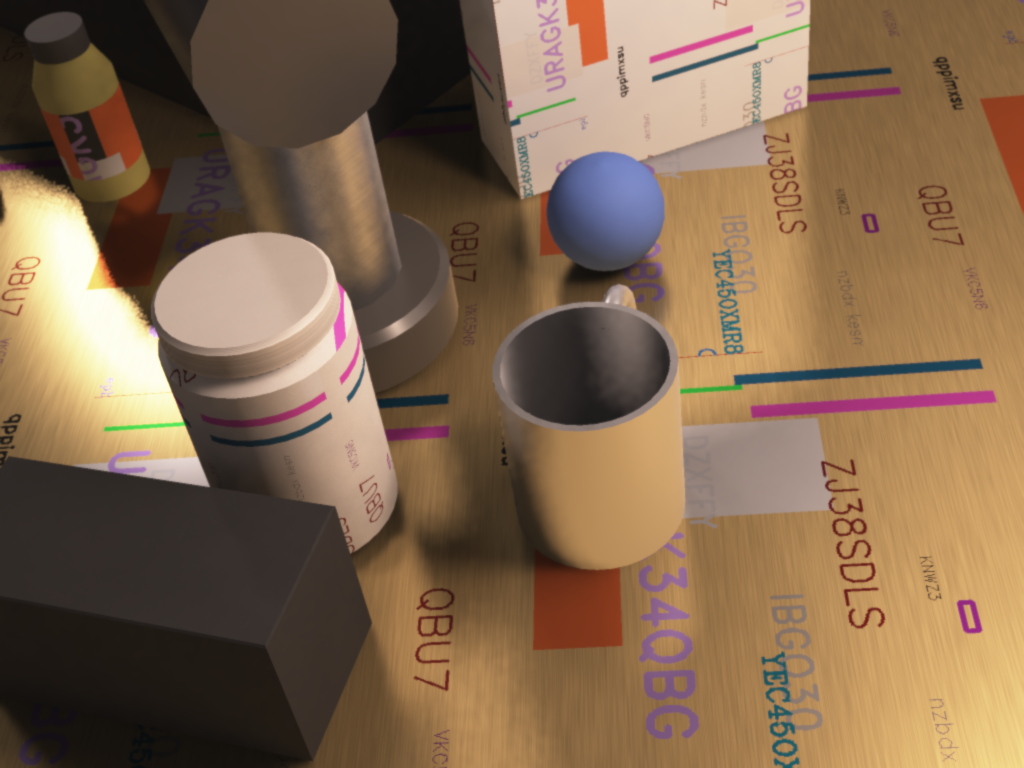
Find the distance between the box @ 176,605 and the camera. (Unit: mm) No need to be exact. Its depth is about 478 mm.
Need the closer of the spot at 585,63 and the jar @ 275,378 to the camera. It looks like the jar @ 275,378 is nearer.
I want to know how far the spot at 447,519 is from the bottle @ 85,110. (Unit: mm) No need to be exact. 321 mm
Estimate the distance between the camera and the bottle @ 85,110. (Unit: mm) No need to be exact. It's about 741 mm away.
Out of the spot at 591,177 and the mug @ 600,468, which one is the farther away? The spot at 591,177 is further away.
